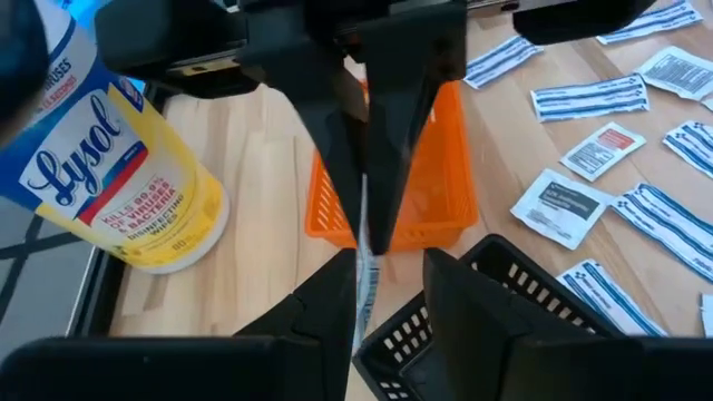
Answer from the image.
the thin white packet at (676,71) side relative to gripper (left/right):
right
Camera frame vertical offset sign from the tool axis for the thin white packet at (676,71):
up
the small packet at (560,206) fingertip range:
21.6cm
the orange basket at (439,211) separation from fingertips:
19.3cm
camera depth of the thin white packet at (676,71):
31.3cm
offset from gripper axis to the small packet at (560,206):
14.2cm to the right and 3.9cm down
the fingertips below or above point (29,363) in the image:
above
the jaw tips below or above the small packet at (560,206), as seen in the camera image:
below
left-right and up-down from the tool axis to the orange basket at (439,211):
5.5cm to the right and 5.0cm down
